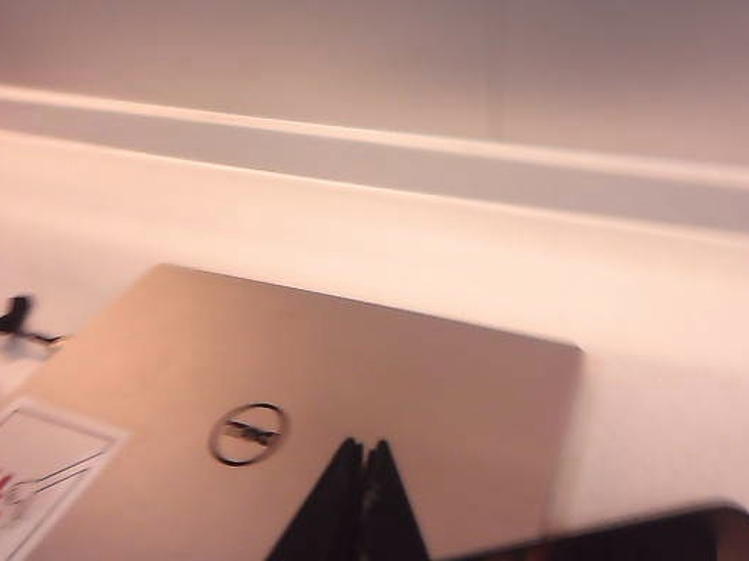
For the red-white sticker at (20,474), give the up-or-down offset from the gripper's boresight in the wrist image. down 217 mm
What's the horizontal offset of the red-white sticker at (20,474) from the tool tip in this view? left 212 mm
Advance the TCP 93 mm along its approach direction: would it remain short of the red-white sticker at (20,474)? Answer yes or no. yes
